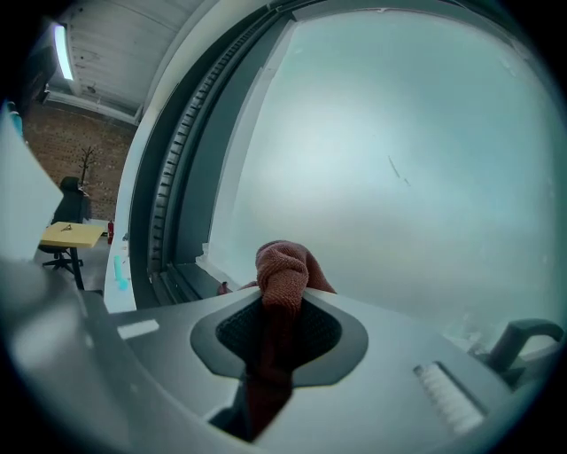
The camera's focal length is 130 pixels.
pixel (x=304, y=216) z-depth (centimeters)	12.5
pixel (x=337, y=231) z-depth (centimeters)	10.9
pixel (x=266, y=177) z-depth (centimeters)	15.2
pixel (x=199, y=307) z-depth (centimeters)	6.2
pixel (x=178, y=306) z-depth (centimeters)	5.6
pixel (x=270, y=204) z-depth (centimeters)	14.5
